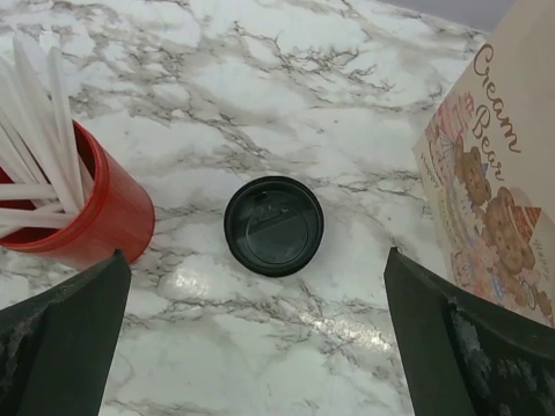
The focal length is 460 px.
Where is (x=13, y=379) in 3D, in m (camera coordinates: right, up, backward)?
(-0.049, -0.032, -0.083)

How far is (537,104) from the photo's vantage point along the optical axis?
0.259 metres

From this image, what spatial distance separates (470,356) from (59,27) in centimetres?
58.6

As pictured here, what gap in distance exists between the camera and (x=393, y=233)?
1.526ft

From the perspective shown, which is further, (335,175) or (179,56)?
(179,56)

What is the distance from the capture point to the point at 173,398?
1.390 ft

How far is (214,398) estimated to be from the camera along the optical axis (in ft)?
1.390

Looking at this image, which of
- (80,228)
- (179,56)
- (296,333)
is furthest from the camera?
(179,56)

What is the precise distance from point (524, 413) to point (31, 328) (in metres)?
0.089

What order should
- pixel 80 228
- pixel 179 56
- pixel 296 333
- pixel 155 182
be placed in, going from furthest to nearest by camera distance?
pixel 179 56
pixel 155 182
pixel 296 333
pixel 80 228

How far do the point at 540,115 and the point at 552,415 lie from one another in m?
0.241

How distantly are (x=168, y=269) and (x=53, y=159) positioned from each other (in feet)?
0.530

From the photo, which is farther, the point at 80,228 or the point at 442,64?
the point at 442,64

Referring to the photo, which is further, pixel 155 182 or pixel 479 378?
pixel 155 182

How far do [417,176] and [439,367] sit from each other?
1.317ft

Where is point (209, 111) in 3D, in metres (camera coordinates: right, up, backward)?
(-0.075, 0.106, -0.502)

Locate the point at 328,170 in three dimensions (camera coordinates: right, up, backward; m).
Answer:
(0.054, 0.039, -0.484)

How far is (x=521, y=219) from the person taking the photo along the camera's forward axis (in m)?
0.297

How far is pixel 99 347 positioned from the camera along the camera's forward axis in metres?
0.124

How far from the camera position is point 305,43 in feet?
1.723

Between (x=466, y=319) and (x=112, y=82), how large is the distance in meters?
0.504

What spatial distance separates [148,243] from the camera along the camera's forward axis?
0.463 m

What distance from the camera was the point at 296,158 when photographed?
487 mm
